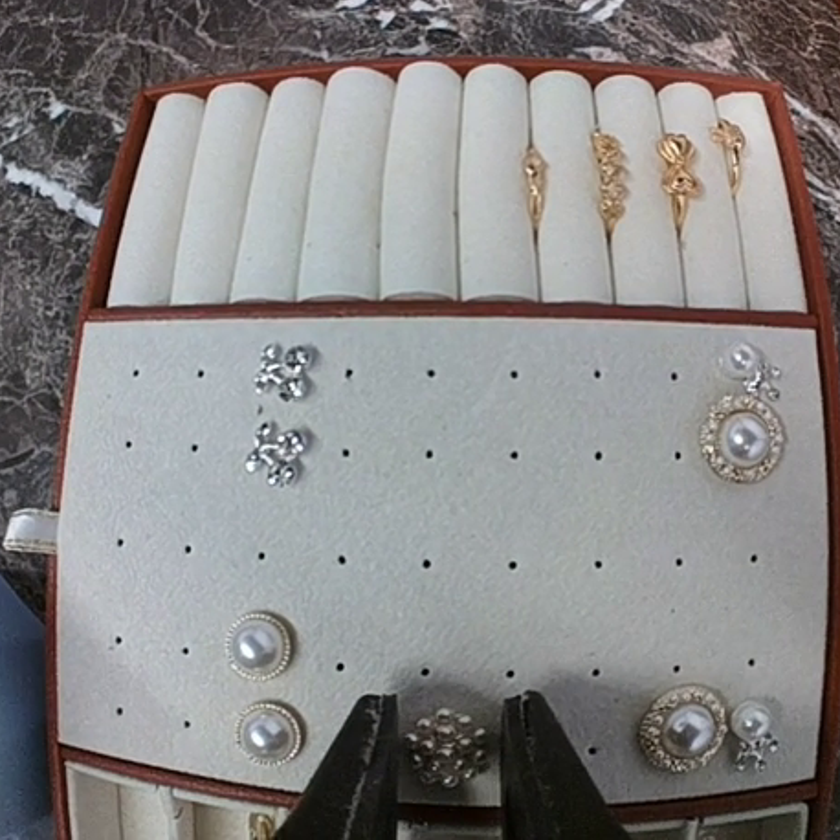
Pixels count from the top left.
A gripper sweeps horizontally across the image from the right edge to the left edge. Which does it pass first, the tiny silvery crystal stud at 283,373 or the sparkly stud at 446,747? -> the sparkly stud
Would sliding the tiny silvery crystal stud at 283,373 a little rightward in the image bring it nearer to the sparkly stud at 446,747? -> yes
